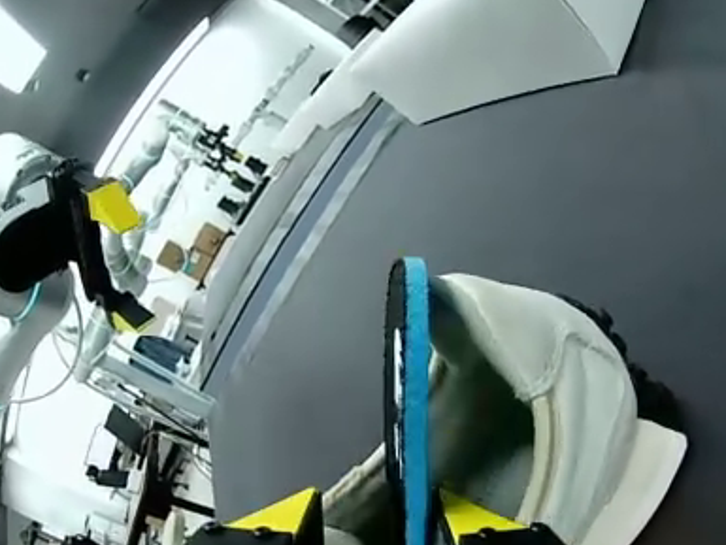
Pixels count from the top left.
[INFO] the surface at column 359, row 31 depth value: 3.85 m
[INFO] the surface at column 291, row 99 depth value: 4.28 m
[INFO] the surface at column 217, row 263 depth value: 4.14 m
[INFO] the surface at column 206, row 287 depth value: 4.14 m
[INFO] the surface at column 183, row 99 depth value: 3.97 m
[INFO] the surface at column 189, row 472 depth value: 3.55 m
